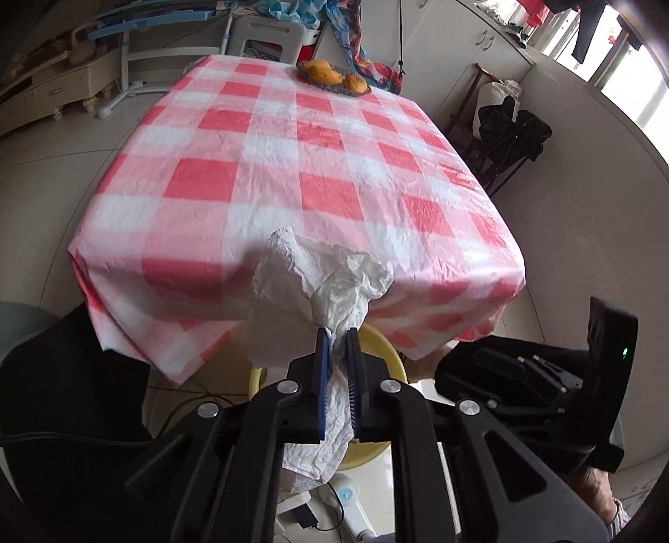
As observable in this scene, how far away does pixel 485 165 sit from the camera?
122.4cm

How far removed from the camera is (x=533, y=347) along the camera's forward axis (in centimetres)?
30.1

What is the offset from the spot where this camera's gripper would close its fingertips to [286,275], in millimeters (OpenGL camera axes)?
(-26, 32, -13)

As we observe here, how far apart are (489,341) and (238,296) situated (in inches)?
17.18

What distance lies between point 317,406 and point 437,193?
0.980 feet

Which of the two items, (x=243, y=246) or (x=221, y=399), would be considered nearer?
(x=243, y=246)

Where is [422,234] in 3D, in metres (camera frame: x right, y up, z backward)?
(0.088, 0.036, -0.239)

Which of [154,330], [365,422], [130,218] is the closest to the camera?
[365,422]

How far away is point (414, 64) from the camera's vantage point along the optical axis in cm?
97.2

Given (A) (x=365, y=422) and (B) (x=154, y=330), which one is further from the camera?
(B) (x=154, y=330)

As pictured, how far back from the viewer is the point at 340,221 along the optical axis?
208 mm

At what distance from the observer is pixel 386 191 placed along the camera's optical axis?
0.847 ft

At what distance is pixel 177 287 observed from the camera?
15.6 centimetres

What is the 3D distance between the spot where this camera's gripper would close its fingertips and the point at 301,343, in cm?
2.3

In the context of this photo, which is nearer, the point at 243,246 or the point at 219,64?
the point at 243,246

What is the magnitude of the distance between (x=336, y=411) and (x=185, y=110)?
334 mm

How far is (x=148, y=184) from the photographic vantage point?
0.159 metres

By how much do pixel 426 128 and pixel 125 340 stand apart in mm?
575

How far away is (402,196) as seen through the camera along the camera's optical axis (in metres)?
0.264

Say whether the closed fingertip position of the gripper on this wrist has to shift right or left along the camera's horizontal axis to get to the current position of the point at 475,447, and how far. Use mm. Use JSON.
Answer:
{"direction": "right", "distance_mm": 37}

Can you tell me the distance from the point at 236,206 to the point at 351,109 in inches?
11.69

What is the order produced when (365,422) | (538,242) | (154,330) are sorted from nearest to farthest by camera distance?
(365,422)
(154,330)
(538,242)

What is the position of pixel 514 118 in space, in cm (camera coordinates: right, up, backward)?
(88.9, 74.4, -85.1)

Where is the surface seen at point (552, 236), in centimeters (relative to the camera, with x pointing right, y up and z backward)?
(113.3, 18.2, -96.1)

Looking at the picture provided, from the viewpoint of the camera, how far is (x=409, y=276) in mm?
205

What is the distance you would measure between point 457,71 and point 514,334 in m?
1.398

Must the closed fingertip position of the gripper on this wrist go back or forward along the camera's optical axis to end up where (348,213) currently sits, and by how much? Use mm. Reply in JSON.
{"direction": "forward", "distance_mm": 87}
